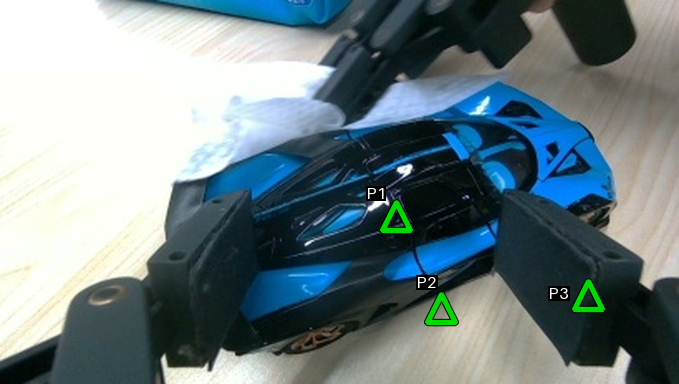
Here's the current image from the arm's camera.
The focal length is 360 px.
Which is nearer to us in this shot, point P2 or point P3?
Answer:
Point P3.
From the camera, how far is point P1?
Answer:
Roughly 9.7 centimeters.
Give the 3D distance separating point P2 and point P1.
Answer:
Roughly 4.0 centimeters.
